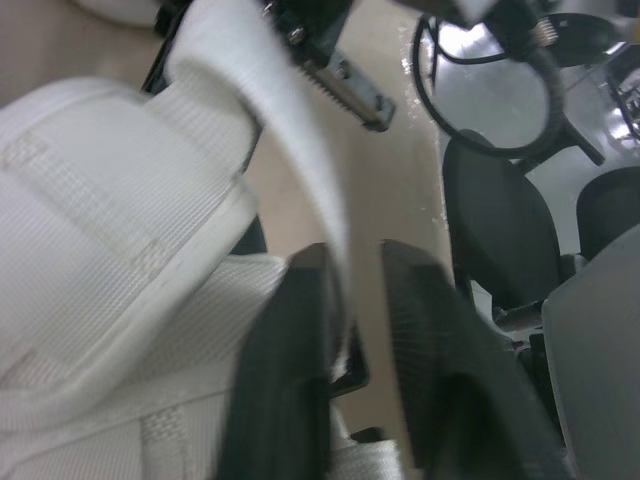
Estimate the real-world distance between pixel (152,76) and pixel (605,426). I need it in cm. 27.3cm
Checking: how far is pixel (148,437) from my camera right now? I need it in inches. 2.9in
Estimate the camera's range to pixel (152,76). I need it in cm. 11.6cm
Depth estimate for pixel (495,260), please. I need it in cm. 86.8cm
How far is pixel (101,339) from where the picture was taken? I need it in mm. 69mm
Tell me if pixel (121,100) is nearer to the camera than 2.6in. Nope
